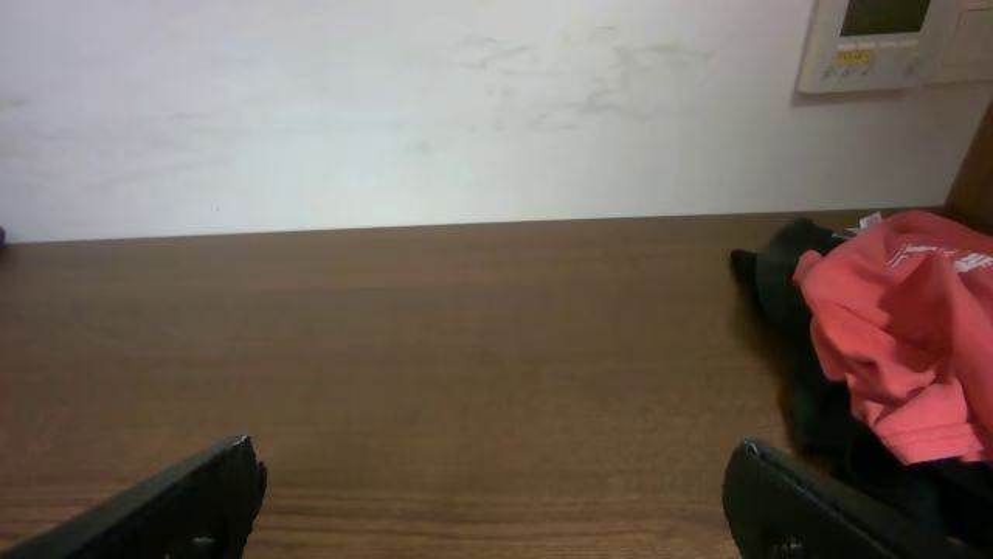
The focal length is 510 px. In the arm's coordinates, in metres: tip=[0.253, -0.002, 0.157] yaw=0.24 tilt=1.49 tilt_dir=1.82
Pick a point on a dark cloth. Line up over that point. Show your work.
Dark cloth: pixel (939, 491)
Going straight down, the gripper lands: below the picture
Offset right in the picture ≈ 0.222 m
Offset up in the picture ≈ 0.108 m
Picture right, in the arm's axes = (cos(yaw), sin(yaw)) = (cos(0.24), sin(0.24)) = (0.971, 0.238)
Picture up, in the arm's axes = (-sin(yaw), cos(yaw)) = (-0.238, 0.971)
Move = offset right × picture right + offset up × picture up = 0.222 × (0.971, 0.238) + 0.108 × (-0.238, 0.971) = (0.190, 0.158) m
Goal = tip + move = (0.253, -0.002) + (0.190, 0.158) = (0.443, 0.156) m
Distance to move = √(0.190² + 0.158²) = 0.247 m
Already lined up (within 0.02 m)? 0.247 ≥ 0.02, so no
